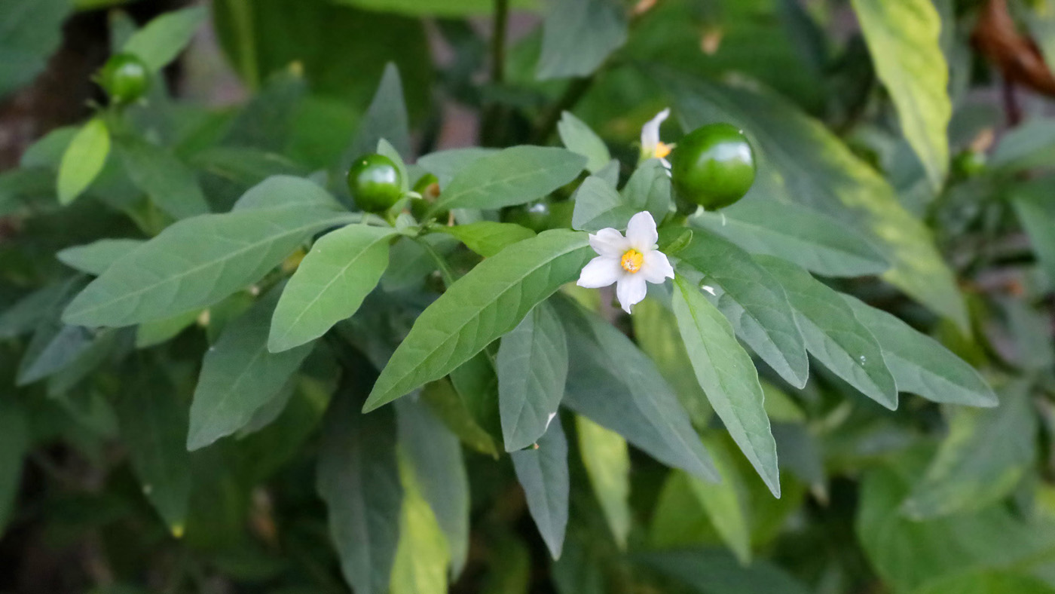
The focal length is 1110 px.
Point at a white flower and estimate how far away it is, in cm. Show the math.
Position in the image: (627, 261)
Endpoints: (588, 288), (655, 231)
Size in pixels = sqrt((655 - 588)**2 + (288 - 231)**2) = 88 px
Physical size ~ 1.3 cm
Depth = focal length * physical size / size in pixels = 1110 * 1.3 / 88 = 16.4 cm
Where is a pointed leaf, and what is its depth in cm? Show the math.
Position in the image: (205, 258)
Endpoints: (68, 321), (329, 198)
Size in pixels = sqrt((329 - 68)**2 + (321 - 198)**2) = 289 px
Physical size ~ 4.8 cm
Depth = focal length * physical size / size in pixels = 1110 * 4.8 / 289 = 18.4 cm
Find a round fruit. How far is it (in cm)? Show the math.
Position in the image: (714, 166)
Endpoints: (682, 197), (745, 136)
Size in pixels = sqrt((745 - 682)**2 + (197 - 136)**2) = 88 px
Physical size ~ 1.4 cm
Depth = focal length * physical size / size in pixels = 1110 * 1.4 / 88 = 17.7 cm
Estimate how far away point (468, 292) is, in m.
0.164
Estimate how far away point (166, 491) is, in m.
0.271
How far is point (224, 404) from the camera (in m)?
0.188
